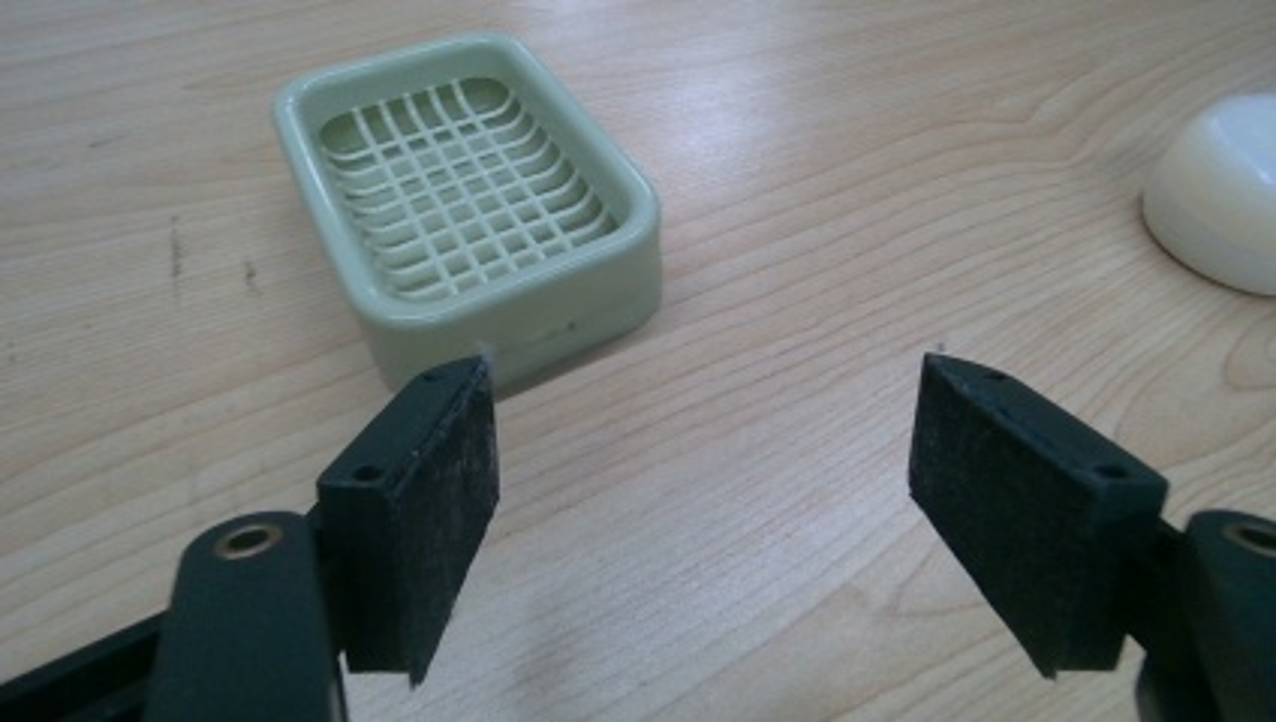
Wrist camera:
Input: How wide should I open the fingers to get around the soap dish?
Output: 8.2cm.
Input: What distance is the round white soap-like puck from the camera at?
Output: 19.4cm.
